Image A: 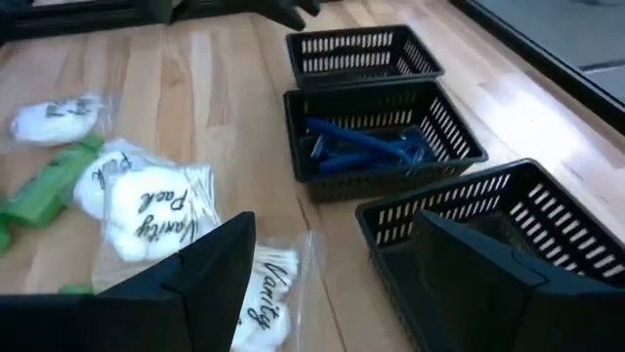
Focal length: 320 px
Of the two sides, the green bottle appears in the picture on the left.
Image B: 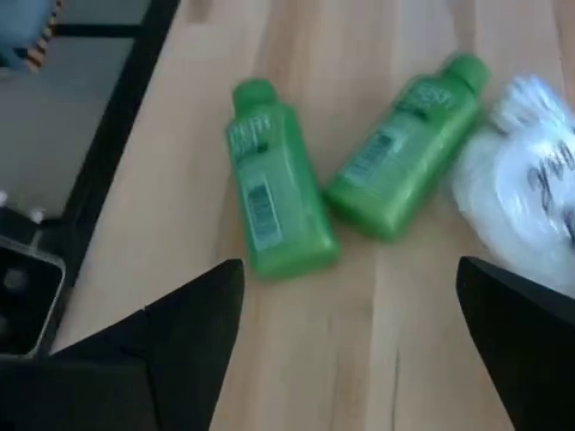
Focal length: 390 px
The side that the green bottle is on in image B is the right.
